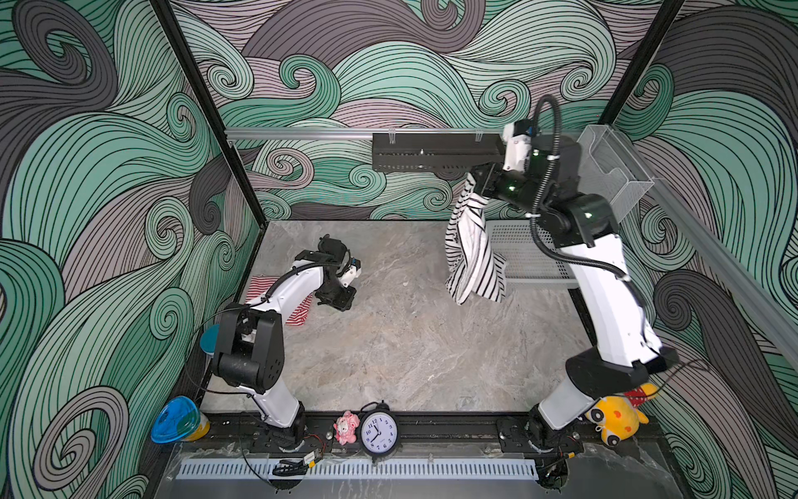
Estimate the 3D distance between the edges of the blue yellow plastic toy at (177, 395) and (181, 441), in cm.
9.8
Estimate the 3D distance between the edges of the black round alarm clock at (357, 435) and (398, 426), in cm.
10.1
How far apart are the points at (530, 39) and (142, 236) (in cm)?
106.4
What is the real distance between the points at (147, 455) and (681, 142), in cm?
143.3
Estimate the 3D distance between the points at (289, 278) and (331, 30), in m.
0.64
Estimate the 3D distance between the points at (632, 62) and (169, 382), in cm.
147.2
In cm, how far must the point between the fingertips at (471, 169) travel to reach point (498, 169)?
10.6
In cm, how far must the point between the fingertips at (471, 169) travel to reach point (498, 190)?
11.6
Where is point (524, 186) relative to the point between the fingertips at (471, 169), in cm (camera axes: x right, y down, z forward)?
5.2, 6.4, -13.7
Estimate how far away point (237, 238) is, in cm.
109.3
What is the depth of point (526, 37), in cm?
78.3
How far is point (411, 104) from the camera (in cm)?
91.4
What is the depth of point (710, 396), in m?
0.65
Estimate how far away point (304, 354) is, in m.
0.89
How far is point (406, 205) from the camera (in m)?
1.22
